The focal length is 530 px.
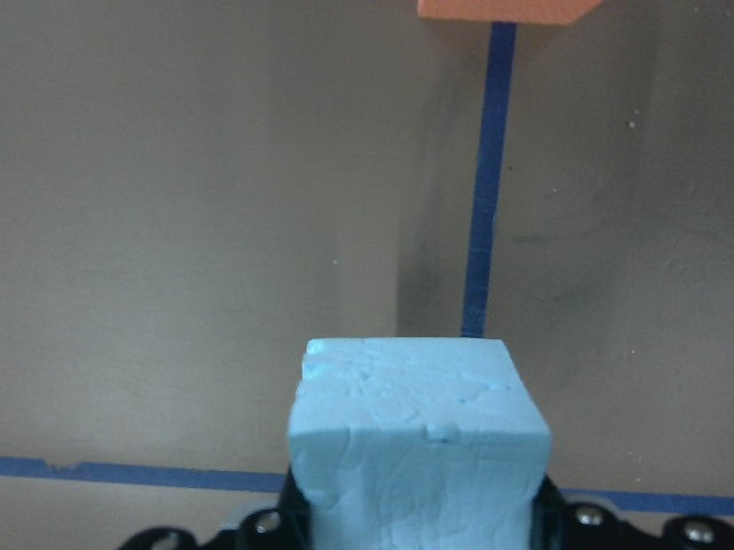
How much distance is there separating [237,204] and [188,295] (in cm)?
4.6

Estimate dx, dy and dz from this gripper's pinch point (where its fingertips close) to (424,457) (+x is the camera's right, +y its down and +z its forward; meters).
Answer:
(0.001, -0.016, -0.039)

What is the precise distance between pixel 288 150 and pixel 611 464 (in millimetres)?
206

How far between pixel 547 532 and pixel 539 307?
134 millimetres

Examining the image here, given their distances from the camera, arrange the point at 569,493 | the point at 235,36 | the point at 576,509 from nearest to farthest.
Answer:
the point at 576,509, the point at 235,36, the point at 569,493

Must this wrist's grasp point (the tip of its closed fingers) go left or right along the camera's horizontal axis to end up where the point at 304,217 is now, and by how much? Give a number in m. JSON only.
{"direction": "left", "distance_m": 0.039}

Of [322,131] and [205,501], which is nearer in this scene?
[322,131]

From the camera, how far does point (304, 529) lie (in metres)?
0.114

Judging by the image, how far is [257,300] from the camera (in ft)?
0.771

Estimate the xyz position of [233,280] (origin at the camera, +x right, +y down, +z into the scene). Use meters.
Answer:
(-0.059, 0.002, 0.233)

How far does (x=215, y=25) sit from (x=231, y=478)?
199 millimetres

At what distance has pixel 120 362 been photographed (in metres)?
0.240

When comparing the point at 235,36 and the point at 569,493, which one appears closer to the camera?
the point at 235,36

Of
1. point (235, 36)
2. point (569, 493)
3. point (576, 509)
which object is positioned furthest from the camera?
point (569, 493)

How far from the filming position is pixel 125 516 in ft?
0.837

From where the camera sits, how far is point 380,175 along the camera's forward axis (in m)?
0.224

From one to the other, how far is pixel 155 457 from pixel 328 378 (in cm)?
15.5

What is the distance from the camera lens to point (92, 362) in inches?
9.47

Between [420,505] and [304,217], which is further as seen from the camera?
[304,217]

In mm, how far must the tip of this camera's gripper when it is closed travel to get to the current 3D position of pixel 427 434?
46

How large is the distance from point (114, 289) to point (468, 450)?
0.179 metres

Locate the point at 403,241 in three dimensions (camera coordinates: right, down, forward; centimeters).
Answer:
(1.5, -1.5, 23.0)

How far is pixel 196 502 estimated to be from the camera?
9.98 inches

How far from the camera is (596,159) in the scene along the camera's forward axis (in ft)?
0.731

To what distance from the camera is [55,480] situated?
0.252 metres

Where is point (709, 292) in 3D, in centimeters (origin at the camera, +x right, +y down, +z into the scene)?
(14.9, 0.8, 23.4)

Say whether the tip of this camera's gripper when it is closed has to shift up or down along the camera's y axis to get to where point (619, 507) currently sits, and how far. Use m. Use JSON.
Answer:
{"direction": "down", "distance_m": 0.053}
